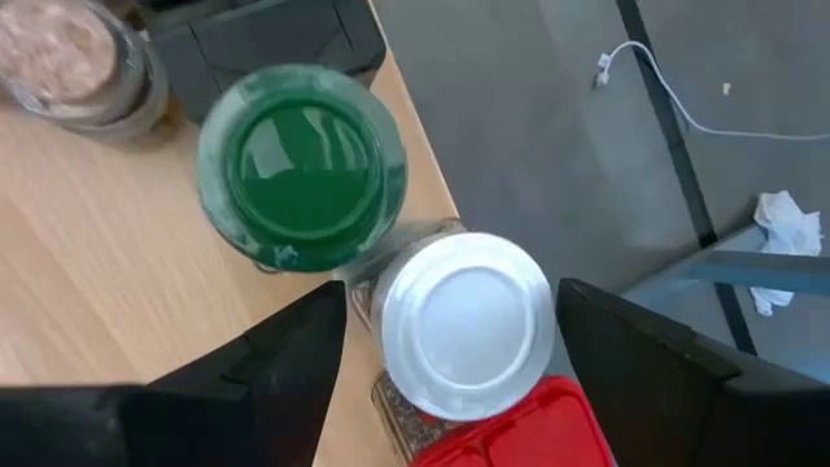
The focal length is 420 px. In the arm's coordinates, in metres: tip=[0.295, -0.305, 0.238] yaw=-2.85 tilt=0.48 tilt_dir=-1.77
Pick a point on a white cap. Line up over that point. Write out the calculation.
White cap: at (468, 331)
Going straight down, the gripper lands at: (454, 301)
Offset right in the image ≈ 0.001 m
Offset up in the image ≈ -0.007 m
Image right, in the arm's axes = (cos(yaw), sin(yaw)) = (cos(-2.85), sin(-2.85)) = (-0.958, -0.287)
Image up, in the arm's axes = (-sin(yaw), cos(yaw)) = (0.287, -0.958)
Move = offset right * image right + offset up * image up = 0.001 * (-0.958, -0.287) + (-0.007) * (0.287, -0.958) = (-0.003, 0.006) m
New position = tip + move = (0.295, -0.305) + (-0.003, 0.006) = (0.292, -0.299) m
Length of the move = sqrt((-0.003)^2 + 0.006^2) = 0.007 m
Lined up before moving (within 0.02 m)? 0.007 < 0.02, so yes
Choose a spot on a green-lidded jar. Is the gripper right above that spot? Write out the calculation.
Green-lidded jar: at (301, 169)
Going straight down, the gripper lands at: (454, 301)
Offset right in the image ≈ -0.038 m
Offset up in the image ≈ 0.030 m
Image right, in the arm's axes = (cos(yaw), sin(yaw)) = (cos(-2.85), sin(-2.85)) = (-0.958, -0.287)
Image up, in the arm's axes = (-sin(yaw), cos(yaw)) = (0.287, -0.958)
Move = offset right * image right + offset up * image up = -0.038 * (-0.958, -0.287) + 0.030 * (0.287, -0.958) = (0.045, -0.018) m
New position = tip + move = (0.295, -0.305) + (0.045, -0.018) = (0.340, -0.323) m
Length of the move = sqrt(0.045^2 + (-0.018)^2) = 0.048 m
Lined up (within 0.02 m)? 0.048 >= 0.02, so no
